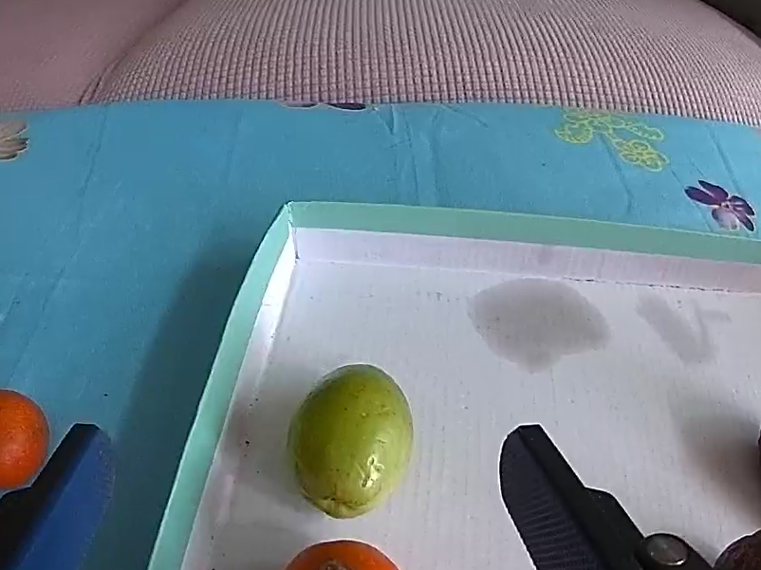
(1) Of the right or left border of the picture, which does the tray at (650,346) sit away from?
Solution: Left
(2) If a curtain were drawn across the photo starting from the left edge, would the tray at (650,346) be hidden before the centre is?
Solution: No
